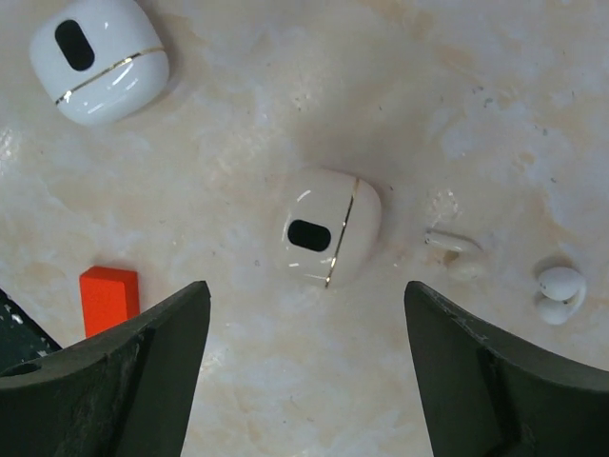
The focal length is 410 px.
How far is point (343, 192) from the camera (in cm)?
17.5
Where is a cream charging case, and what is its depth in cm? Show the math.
Location: (97, 56)
Endpoints: (46, 89), (153, 29)
Size in the image = sqrt((153 - 46)^2 + (89 - 29)^2) = 123 px
Physical size: about 5.1 cm
Distance = focal length * physical size / size in the image = 410 * 5.1 / 123 = 17.0 cm
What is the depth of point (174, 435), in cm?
11.0
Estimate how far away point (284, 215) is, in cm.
18.0
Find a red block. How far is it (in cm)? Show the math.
Location: (108, 285)
Endpoints: (82, 302), (138, 299)
Size in the image = sqrt((138 - 82)^2 + (302 - 299)^2) = 56 px
Physical size: about 2.8 cm
Distance = focal length * physical size / size in the image = 410 * 2.8 / 56 = 20.5 cm
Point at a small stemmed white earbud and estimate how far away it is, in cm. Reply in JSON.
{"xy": [562, 283], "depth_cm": 18.5}
